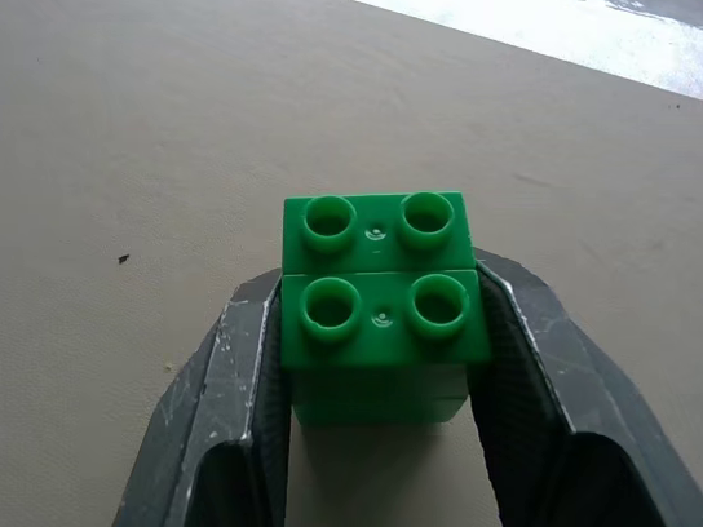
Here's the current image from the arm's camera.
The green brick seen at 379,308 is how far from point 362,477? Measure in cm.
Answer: I get 3.5 cm.
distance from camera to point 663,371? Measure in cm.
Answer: 10.9 cm.
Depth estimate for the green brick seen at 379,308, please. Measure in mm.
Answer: That's 78 mm.
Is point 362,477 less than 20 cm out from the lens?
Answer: Yes.
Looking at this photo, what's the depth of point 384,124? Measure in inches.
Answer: 5.8 in, roughly.
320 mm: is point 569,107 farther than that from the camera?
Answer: No.
